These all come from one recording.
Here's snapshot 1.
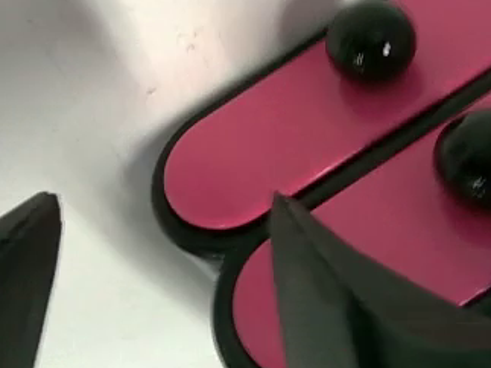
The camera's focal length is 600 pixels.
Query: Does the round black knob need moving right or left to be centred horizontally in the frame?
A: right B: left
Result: B
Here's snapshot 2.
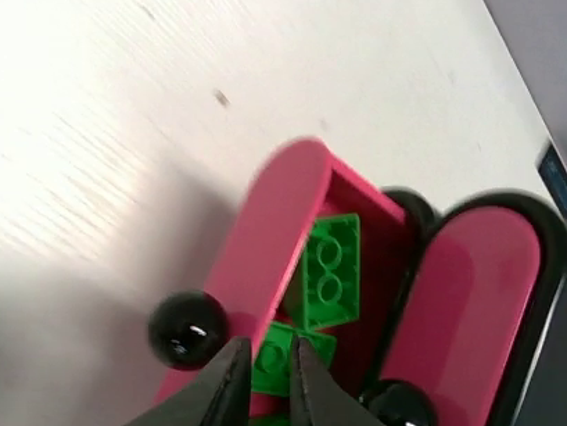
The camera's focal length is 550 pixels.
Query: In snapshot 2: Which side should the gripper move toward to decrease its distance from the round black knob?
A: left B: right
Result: A
